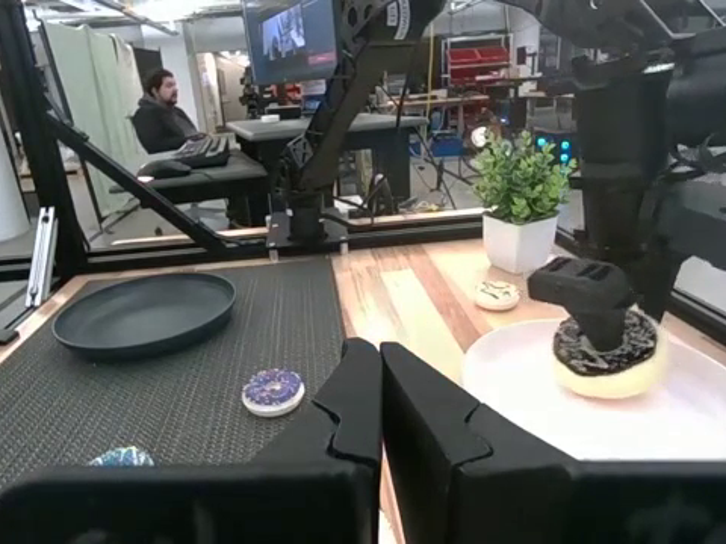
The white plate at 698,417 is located 0.334 metres from the end effector's fingertips.
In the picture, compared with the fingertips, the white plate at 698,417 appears lower.
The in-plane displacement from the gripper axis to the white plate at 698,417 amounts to 0.237 metres right and 0.150 metres down.
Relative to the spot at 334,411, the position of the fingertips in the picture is higher.
